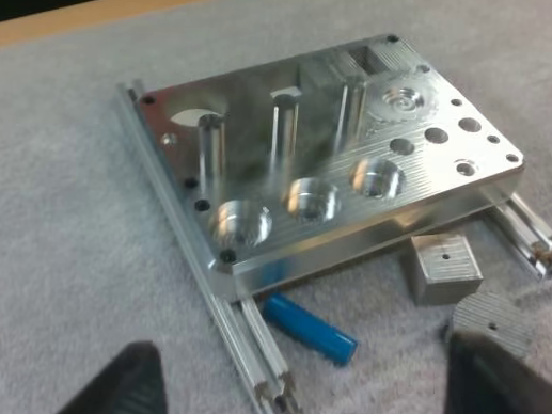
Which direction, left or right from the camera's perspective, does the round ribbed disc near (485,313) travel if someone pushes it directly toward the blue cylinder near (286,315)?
Left.
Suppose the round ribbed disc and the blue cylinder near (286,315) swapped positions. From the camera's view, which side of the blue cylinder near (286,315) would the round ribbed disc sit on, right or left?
Left.
